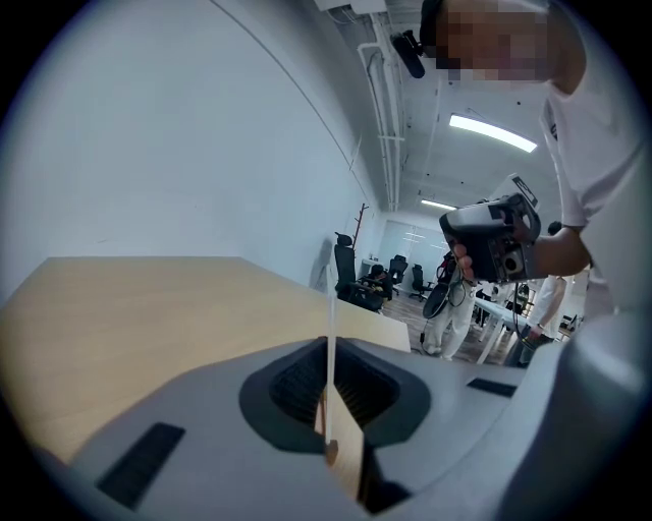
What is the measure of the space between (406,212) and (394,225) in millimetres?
647

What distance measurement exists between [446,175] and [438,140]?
52.20 inches

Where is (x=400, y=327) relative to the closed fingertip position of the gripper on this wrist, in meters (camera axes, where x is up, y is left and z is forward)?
(-0.191, -0.264, 0.397)

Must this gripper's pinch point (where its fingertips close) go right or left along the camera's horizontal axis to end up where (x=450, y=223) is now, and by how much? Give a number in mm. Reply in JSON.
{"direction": "right", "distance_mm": 137}

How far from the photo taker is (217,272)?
576 mm

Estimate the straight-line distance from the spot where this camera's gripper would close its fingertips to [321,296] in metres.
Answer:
0.547

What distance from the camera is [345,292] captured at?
1.769 metres

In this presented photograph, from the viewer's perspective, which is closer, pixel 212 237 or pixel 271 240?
pixel 212 237

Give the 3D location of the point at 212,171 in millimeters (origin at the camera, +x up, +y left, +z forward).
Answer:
(458, 585, 613)

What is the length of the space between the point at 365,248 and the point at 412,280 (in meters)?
1.944

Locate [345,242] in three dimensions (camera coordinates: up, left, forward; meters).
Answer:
(0.240, -0.251, 2.005)

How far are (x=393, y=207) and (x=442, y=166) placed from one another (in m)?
1.978

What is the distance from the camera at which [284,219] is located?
1.226 m

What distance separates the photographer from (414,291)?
4597mm

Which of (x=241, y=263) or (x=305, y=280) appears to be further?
(x=305, y=280)

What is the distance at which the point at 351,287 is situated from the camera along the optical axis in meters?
1.616

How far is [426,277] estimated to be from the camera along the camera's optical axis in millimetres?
4503

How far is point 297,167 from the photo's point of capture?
116.0cm

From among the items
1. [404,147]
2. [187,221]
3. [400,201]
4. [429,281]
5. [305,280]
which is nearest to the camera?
[187,221]

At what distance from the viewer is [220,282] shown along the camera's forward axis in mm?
495

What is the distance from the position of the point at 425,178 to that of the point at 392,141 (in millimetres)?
2545

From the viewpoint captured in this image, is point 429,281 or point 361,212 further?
point 429,281

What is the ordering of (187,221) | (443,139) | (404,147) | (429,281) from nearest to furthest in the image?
(187,221)
(443,139)
(404,147)
(429,281)

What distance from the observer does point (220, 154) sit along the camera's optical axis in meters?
0.611

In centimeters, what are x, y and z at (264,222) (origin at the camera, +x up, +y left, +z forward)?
(27.8, 44.9, 104.4)

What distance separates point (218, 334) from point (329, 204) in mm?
1794

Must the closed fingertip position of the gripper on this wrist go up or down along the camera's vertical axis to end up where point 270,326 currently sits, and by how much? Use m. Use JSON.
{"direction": "down", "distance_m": 0.109}
